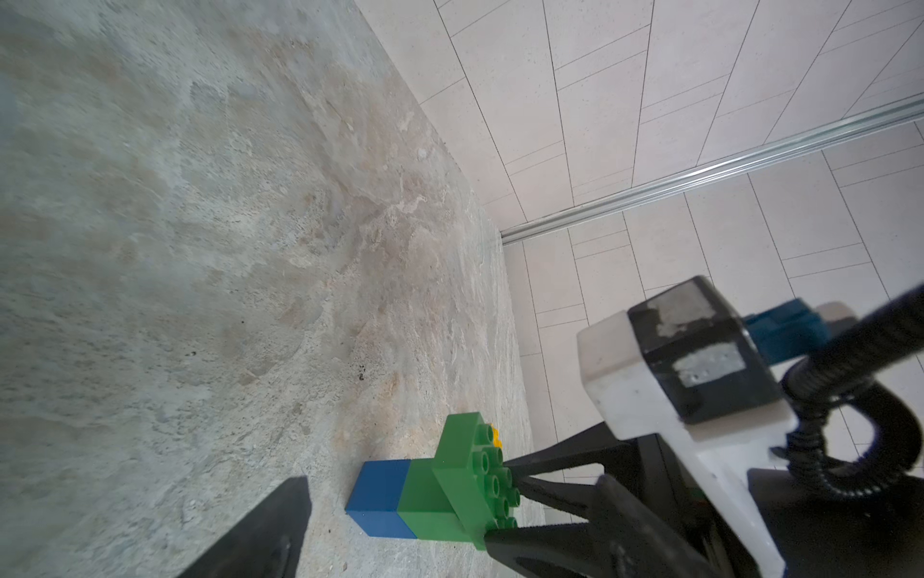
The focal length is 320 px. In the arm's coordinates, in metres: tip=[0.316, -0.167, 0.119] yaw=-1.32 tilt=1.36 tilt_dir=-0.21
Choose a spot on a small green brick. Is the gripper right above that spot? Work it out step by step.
Small green brick: at (473, 476)
Where the gripper would land: (218, 501)
Gap right in the picture ~ 0.052 m
Gap up in the picture ~ 0.009 m
Picture right, in the arm's axes = (cos(yaw), sin(yaw)) = (cos(-1.32), sin(-1.32)) = (0.248, -0.969)
Picture up, in the arm's axes = (-sin(yaw), cos(yaw)) = (0.969, 0.248)
Move = gap right * picture right + gap up * picture up = 0.052 * (0.248, -0.969) + 0.009 * (0.969, 0.248) = (0.022, -0.048) m
New position = tip + move = (0.316, -0.167) + (0.022, -0.048) = (0.338, -0.215) m
Length of the move = sqrt(0.022**2 + (-0.048)**2) = 0.053 m
Lined up (within 0.02 m)? 0.053 >= 0.02, so no
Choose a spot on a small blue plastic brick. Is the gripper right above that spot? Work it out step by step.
Small blue plastic brick: at (380, 482)
Where the gripper would land: (218, 501)
Gap right in the picture ~ 0.085 m
Gap up in the picture ~ 0.015 m
Picture right, in the arm's axes = (cos(yaw), sin(yaw)) = (cos(-1.32), sin(-1.32)) = (0.248, -0.969)
Picture up, in the arm's axes = (-sin(yaw), cos(yaw)) = (0.969, 0.248)
Move = gap right * picture right + gap up * picture up = 0.085 * (0.248, -0.969) + 0.015 * (0.969, 0.248) = (0.036, -0.079) m
New position = tip + move = (0.316, -0.167) + (0.036, -0.079) = (0.352, -0.246) m
Length of the move = sqrt(0.036**2 + (-0.079)**2) = 0.087 m
Lined up (within 0.02 m)? 0.087 >= 0.02, so no
